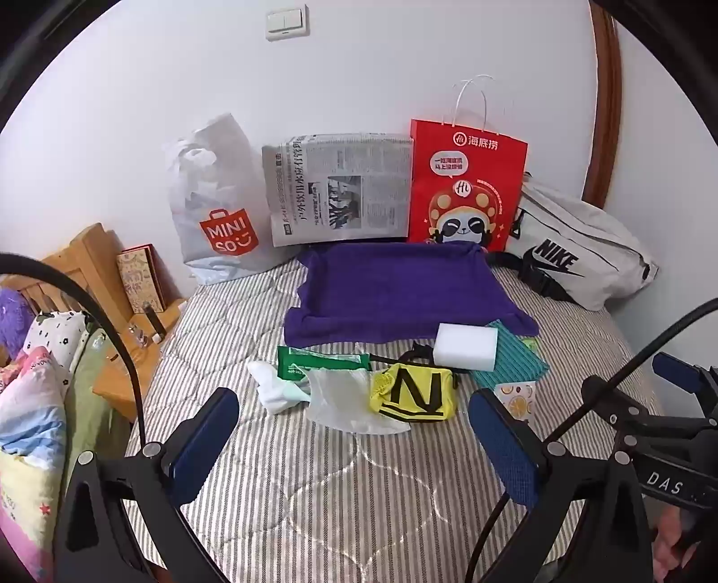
From where the picture was taken, pixel x=286, y=459 is about 26.8 centimeters away.
In the real scene, pixel x=397, y=405 and pixel x=286, y=459 are separated by 14.2 centimeters, point to point.
The depth of pixel x=527, y=233 is 47.3 centimeters.
Comparing how far pixel x=361, y=437 and pixel x=181, y=131 are from the camera, the farther is pixel x=181, y=131.
